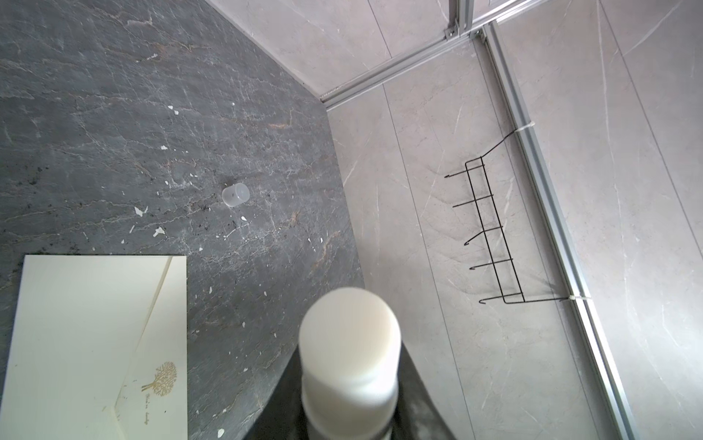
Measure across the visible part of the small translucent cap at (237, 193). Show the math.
True size: about 3.5 cm
Endpoints: (223, 200), (248, 189)
Size in pixels = sqrt((248 - 223)^2 + (200 - 189)^2) = 27 px
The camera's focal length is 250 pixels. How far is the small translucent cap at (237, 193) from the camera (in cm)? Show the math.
Depth = focal length * true size / size in pixels = 250 * 3.5 / 27 = 32.4 cm
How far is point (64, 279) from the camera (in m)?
0.182
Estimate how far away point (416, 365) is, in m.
0.677
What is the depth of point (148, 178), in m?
0.252
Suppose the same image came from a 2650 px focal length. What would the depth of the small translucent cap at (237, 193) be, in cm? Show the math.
Depth = focal length * true size / size in pixels = 2650 * 3.5 / 27 = 343.5 cm
